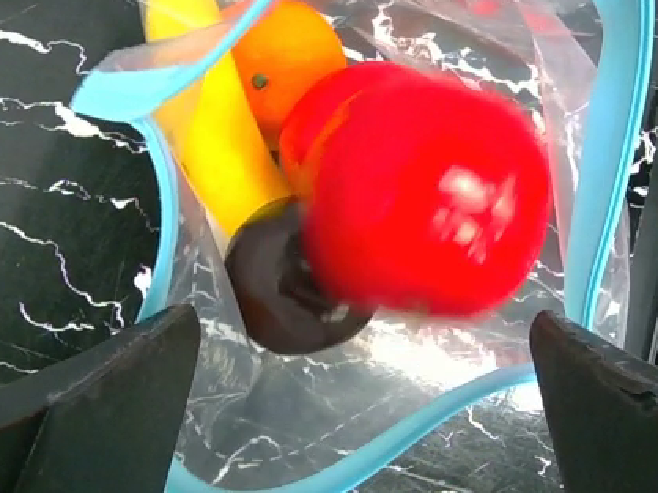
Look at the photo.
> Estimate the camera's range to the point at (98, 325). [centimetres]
34.5 cm
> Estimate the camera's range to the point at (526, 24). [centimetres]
40.7 cm
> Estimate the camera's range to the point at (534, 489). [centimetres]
36.5 cm
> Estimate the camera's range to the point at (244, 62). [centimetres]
29.0 cm
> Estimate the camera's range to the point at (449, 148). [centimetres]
17.1 cm
